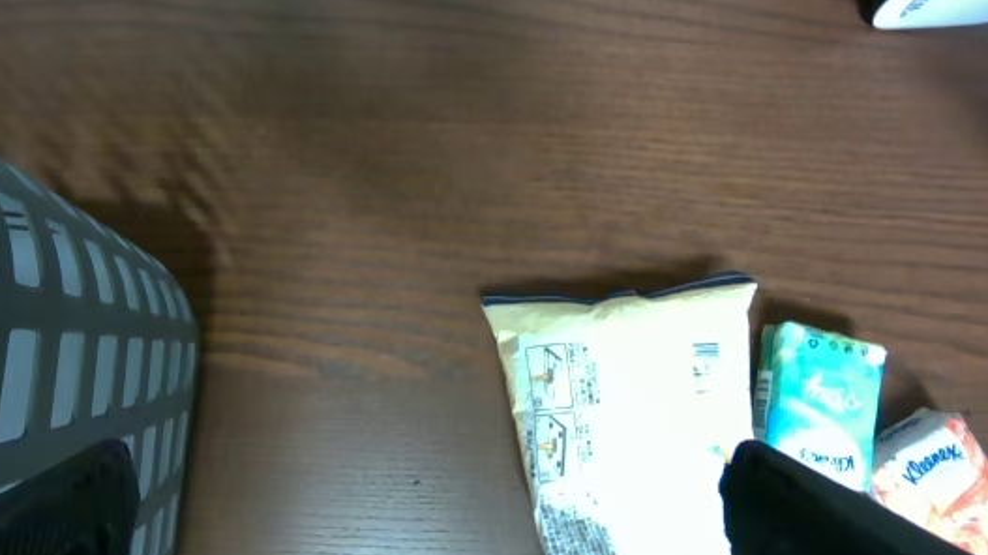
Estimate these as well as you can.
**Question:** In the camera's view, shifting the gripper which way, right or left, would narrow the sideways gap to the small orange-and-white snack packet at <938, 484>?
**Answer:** right

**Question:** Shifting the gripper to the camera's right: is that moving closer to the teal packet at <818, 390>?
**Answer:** yes

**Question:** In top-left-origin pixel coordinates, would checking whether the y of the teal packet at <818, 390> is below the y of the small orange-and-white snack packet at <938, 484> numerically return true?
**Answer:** yes

